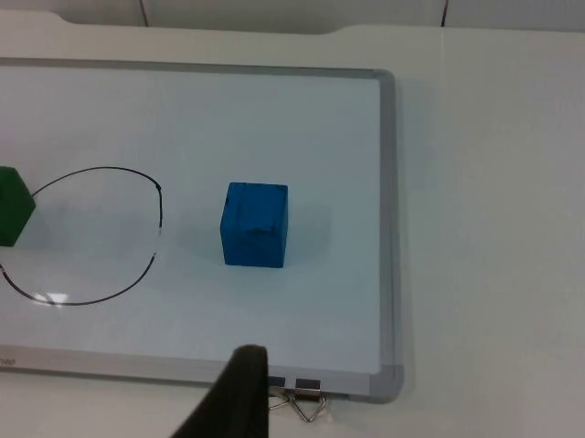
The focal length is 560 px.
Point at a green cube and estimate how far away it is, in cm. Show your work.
Pixel: (16, 203)
Edges: (17, 172), (17, 237)
Apparent size = 237 - 172 = 65 px
Physical size ≈ 5.7 cm
Distance = focal length × physical size / apparent size = 560 × 5.7 / 65 = 49.1 cm
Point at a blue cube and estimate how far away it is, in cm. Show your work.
Pixel: (254, 219)
Edges: (251, 265), (256, 183)
Apparent size = √((256 - 251)² + (265 - 183)²) = 82 px
Physical size ≈ 6.7 cm
Distance = focal length × physical size / apparent size = 560 × 6.7 / 82 = 45.8 cm
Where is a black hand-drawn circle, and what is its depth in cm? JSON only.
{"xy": [49, 301], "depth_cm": 44.6}
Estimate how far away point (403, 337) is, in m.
0.417
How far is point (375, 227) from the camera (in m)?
0.479
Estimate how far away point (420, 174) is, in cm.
52.4
